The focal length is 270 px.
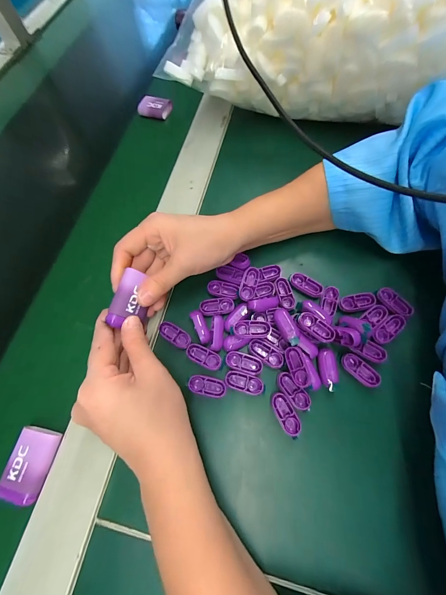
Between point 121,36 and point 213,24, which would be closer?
point 213,24

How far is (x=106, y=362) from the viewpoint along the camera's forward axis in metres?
0.201

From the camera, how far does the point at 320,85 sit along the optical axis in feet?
0.933

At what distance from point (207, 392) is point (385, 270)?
21.5cm

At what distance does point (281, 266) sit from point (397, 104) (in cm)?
22.5

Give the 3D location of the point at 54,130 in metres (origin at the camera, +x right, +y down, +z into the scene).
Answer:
(-0.470, -0.470, 0.731)

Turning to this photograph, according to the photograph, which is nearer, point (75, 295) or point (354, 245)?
point (354, 245)

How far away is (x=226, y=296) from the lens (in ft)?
0.906

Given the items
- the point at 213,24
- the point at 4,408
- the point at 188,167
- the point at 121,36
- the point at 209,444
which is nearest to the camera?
the point at 209,444

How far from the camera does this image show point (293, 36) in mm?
250

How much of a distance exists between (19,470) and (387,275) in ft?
1.221

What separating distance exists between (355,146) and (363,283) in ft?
0.460

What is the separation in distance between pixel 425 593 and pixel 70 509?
0.926 ft

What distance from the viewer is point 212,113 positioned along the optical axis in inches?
14.39

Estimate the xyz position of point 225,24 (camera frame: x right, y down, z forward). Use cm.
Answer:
(0.3, -27.9, 25.8)

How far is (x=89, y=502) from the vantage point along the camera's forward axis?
27.4 cm

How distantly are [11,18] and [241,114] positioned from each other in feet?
1.664

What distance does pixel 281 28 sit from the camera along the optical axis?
24.8 cm

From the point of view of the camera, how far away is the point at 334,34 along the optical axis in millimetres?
240

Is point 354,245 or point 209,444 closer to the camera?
point 209,444

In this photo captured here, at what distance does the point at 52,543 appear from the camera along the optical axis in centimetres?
24.5

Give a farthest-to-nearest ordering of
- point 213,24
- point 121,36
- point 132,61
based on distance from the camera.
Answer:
point 132,61 > point 121,36 > point 213,24

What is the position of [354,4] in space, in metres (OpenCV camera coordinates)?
(0.119, -0.264, 0.225)
